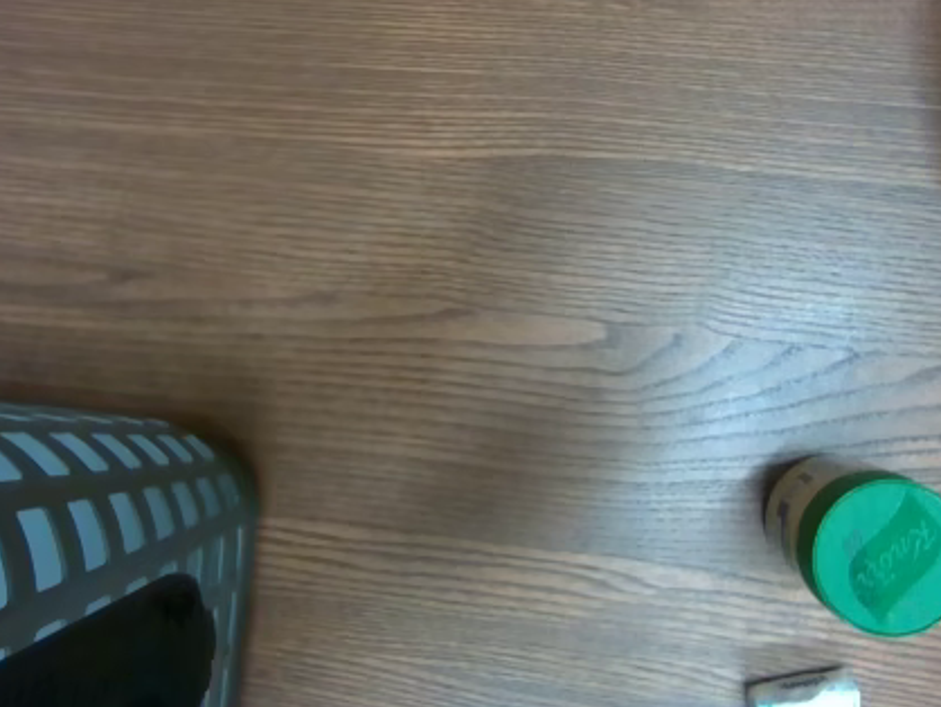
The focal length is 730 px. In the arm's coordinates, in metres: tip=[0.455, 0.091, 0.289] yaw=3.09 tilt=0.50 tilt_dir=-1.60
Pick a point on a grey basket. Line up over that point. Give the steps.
Grey basket: pixel (28, 507)
Going straight down, the gripper lands at: (573, 448)
Error right in the image: about -0.150 m
Error up in the image: about -0.004 m
Image right, in the arm's axes = (cos(yaw), sin(yaw)) = (cos(3.09), sin(3.09)) = (-0.999, 0.052)
Image up, in the arm's axes = (-sin(yaw), cos(yaw)) = (-0.052, -0.999)
Move = error right * image right + error up * image up = -0.150 * (-0.999, 0.052) + (-0.004) * (-0.052, -0.999) = (0.150, -0.004) m
Goal = tip + move = (0.455, 0.091) + (0.150, -0.004) = (0.605, 0.087) m
Length of the move = sqrt(0.150^2 + (-0.004)^2) = 0.150 m
Lined up before the move (within 0.02 m)? 0.150 >= 0.02, so no
